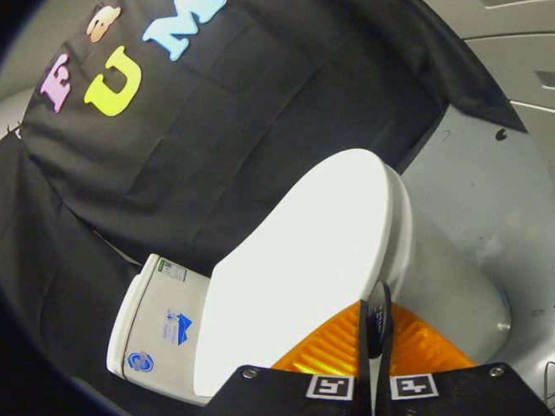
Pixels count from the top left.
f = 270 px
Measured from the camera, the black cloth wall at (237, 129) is 102.2 cm away.
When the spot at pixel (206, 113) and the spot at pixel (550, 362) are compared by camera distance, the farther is the spot at pixel (206, 113).
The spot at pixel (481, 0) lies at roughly 11.4 cm from the camera.
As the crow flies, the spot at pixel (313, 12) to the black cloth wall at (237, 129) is 61.2 cm.
